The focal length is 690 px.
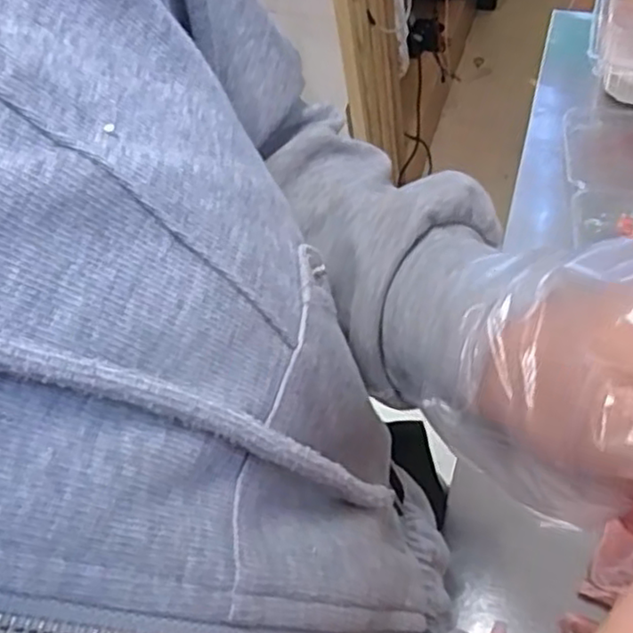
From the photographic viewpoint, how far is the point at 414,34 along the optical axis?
5.526ft

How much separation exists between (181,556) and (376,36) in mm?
1166

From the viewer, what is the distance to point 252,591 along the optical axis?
160 mm

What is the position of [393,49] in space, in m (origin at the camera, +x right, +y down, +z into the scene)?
(0.146, -0.497, 1.242)

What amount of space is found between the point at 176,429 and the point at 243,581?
0.037m

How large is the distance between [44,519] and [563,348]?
122 mm

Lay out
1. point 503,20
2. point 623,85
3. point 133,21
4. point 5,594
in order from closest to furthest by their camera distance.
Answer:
point 5,594 → point 133,21 → point 623,85 → point 503,20

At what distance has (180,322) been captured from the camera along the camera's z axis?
156 mm

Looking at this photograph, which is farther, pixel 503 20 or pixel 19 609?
pixel 503 20

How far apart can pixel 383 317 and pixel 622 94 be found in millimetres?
592

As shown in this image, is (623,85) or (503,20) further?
(503,20)

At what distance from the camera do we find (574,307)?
17.3 centimetres

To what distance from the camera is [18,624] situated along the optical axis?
12.8 cm

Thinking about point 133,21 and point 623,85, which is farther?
point 623,85

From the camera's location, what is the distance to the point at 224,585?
154 millimetres

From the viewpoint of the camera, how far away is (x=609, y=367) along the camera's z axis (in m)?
0.162

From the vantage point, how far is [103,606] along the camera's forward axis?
137 mm

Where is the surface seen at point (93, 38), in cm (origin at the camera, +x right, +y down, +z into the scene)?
(-5.1, -6.5, 16.2)

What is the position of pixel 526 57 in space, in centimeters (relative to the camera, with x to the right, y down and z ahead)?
(60.1, -73.8, 186.7)

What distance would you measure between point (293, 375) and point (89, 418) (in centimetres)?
5.5

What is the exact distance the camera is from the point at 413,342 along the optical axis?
23.3 centimetres

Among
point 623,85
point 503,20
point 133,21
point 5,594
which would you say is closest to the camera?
point 5,594

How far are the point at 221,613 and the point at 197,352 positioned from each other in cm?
5.5
